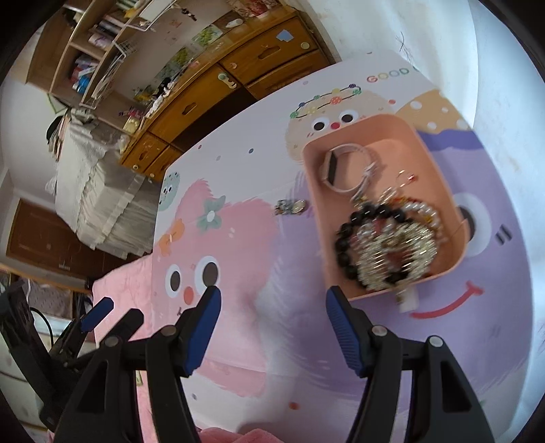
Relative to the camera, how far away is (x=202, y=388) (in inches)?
10.83

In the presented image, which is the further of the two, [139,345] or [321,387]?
[321,387]

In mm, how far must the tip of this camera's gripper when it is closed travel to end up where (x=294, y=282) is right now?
115

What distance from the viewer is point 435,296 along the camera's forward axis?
0.15 metres

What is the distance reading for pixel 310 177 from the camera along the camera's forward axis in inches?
8.41

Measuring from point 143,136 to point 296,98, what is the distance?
2.877ft

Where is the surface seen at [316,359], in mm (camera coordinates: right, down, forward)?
(48, 138, 199)

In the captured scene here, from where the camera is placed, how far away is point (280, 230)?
0.886ft

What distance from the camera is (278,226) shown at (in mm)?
273

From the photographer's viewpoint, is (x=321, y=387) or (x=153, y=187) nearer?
(x=321, y=387)

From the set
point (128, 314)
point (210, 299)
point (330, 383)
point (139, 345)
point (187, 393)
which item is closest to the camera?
point (139, 345)

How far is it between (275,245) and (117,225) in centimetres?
166.2

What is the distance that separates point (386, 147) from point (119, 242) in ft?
7.16

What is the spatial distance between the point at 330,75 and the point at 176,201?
1.407 ft

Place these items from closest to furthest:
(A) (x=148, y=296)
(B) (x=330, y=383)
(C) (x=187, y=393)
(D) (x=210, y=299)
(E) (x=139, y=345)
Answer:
(E) (x=139, y=345), (D) (x=210, y=299), (B) (x=330, y=383), (C) (x=187, y=393), (A) (x=148, y=296)

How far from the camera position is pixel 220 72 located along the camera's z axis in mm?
590

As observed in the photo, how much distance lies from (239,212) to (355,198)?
0.586 ft

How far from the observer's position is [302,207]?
0.835ft

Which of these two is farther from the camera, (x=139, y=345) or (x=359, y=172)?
(x=359, y=172)

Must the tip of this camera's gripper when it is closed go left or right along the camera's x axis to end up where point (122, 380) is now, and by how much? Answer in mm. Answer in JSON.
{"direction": "left", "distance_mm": 55}

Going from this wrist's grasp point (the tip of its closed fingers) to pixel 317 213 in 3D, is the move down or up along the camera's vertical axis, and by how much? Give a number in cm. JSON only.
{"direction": "up", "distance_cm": 5.7}

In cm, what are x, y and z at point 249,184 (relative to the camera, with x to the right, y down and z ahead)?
(-3.8, -8.0, 32.4)

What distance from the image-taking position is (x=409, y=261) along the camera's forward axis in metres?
0.14

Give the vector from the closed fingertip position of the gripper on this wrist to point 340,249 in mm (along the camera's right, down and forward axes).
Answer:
(66, -22, 74)

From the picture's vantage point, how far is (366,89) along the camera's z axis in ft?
0.81

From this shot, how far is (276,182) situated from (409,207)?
18.7 centimetres

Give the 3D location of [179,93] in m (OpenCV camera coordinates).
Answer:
(-0.383, -0.577, 0.643)
